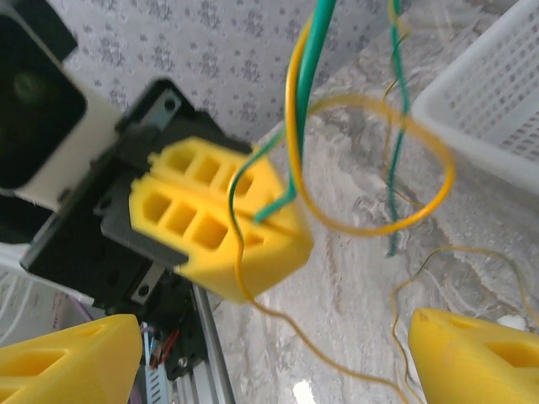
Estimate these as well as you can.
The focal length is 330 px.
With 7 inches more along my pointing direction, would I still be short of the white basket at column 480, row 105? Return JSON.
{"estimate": true}
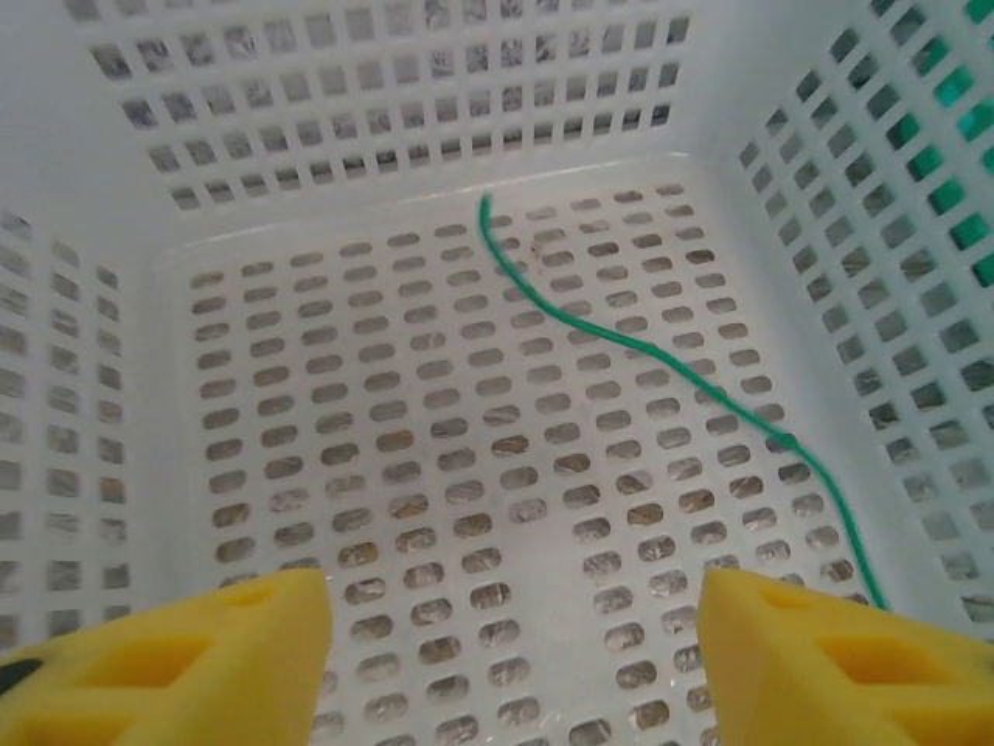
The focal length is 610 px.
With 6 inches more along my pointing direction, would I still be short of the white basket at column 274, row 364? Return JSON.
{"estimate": false}
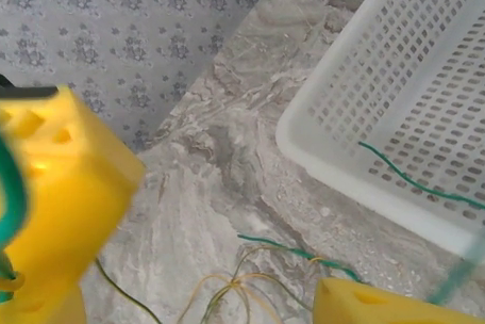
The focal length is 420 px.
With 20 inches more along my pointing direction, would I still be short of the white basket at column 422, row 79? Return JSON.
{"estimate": false}
